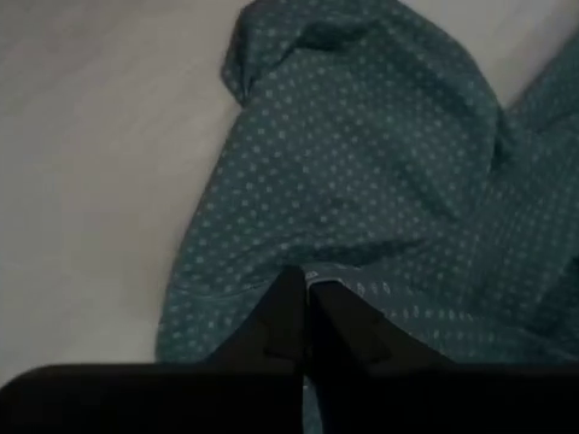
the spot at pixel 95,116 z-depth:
21.5 cm
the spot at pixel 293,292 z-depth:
8.8 cm
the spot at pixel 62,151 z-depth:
21.0 cm
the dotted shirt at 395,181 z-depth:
24.2 cm
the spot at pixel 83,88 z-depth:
21.4 cm
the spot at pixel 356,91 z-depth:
24.1 cm
